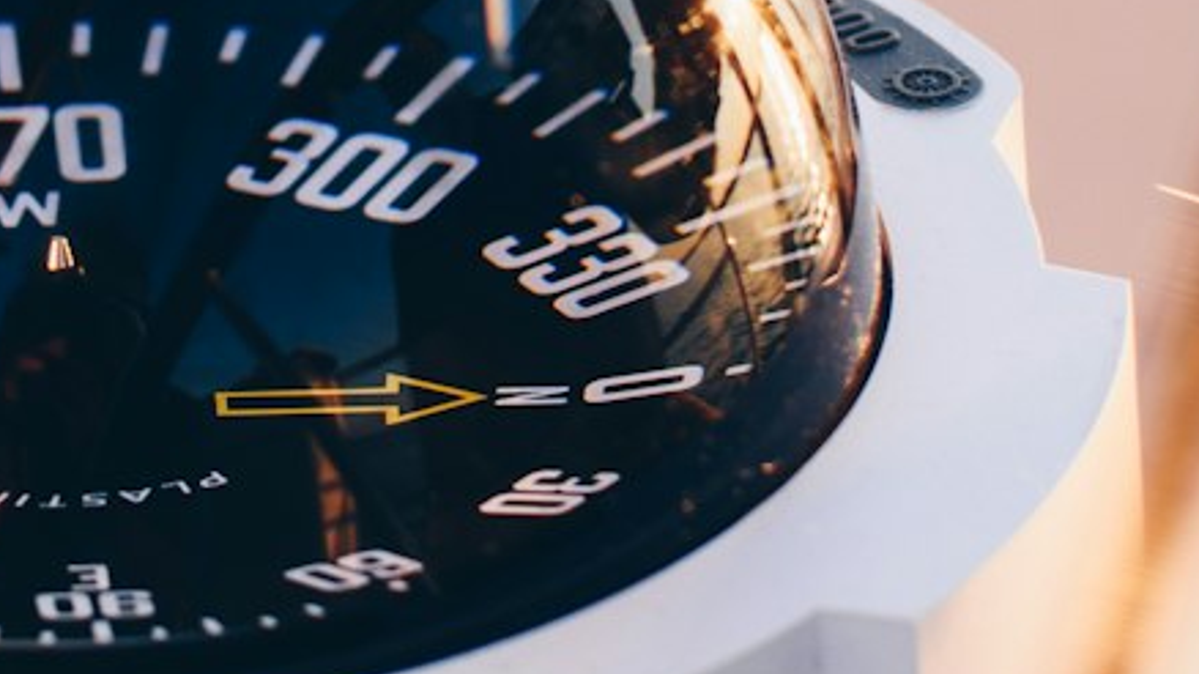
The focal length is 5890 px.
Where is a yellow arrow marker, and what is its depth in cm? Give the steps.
Location: (349, 404)
Opposite edges: (217, 406), (483, 398)
Span in the image = √((483 − 217)² + (406 − 398)²) = 266 px
Actual span ≈ 2.5 cm
Depth = focal length × actual span ÷ span in the image = 5890 × 2.5 ÷ 266 = 55.4 cm
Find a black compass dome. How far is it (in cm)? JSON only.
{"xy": [135, 100], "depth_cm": 54.6}
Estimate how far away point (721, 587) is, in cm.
54.0
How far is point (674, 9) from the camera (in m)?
0.580
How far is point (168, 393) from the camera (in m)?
0.544
